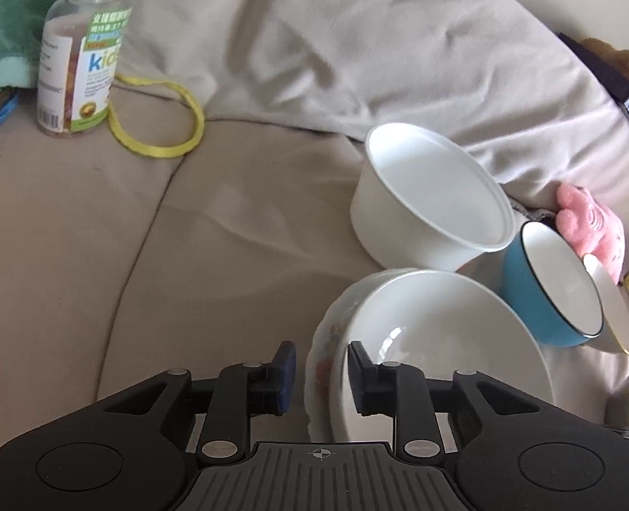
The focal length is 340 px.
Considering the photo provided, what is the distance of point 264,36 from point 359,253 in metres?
0.290

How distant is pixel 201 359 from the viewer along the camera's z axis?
7.85 inches

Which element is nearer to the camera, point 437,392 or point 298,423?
point 437,392

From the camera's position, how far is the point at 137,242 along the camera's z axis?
24.0cm

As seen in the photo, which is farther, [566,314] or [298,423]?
[566,314]

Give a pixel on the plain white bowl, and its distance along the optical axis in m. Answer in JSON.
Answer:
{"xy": [448, 330], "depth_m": 0.212}

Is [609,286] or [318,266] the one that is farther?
[609,286]

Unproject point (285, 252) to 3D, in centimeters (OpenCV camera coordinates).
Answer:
(-2.3, -0.2, 26.7)

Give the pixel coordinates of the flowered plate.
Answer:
[323,344]

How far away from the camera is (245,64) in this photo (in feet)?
1.267

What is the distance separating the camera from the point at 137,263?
0.755ft

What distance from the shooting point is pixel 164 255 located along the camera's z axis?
23.8 centimetres

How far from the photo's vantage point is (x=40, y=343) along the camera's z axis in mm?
163

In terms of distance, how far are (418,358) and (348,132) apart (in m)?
0.294

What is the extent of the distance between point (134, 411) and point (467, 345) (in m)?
0.203

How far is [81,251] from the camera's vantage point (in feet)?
0.689

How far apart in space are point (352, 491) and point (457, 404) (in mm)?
46

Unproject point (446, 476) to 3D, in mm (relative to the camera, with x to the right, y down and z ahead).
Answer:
(24, 41, 51)

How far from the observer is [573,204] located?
18.59 inches
